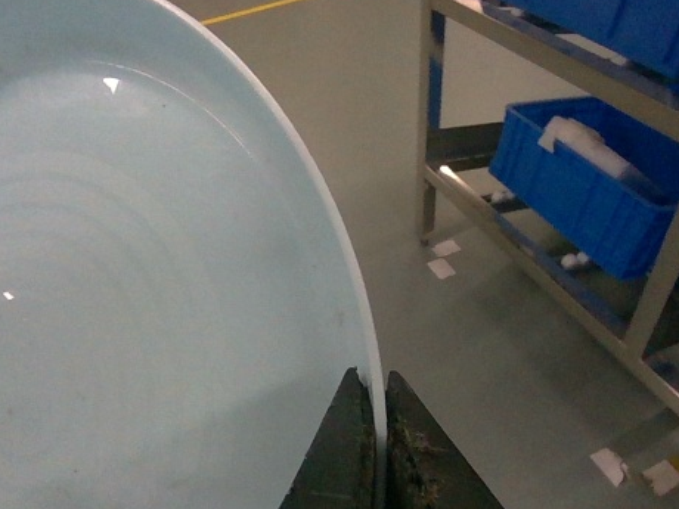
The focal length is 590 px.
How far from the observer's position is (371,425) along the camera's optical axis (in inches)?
3.27

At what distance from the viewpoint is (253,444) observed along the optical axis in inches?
4.45

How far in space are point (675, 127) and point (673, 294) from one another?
0.868 feet

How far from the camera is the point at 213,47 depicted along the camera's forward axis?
10.0 centimetres

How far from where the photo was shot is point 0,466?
5.15 inches

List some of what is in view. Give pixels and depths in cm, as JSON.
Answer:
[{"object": "blue tray", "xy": [588, 194], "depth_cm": 114.6}]

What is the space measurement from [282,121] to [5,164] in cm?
8.1

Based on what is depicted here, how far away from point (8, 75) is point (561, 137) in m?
1.188

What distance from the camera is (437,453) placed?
3.07 inches

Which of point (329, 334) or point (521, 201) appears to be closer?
point (329, 334)

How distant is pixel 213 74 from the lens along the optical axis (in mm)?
109

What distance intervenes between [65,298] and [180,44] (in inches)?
2.43

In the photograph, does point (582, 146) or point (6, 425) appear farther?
point (582, 146)

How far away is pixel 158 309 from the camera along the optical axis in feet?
0.399

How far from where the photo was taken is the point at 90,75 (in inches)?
4.94

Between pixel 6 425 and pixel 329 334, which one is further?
pixel 6 425

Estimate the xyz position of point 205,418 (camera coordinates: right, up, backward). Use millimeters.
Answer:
(-27, -33, -117)

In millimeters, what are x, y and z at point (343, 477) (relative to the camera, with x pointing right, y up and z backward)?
(0, -28, -73)
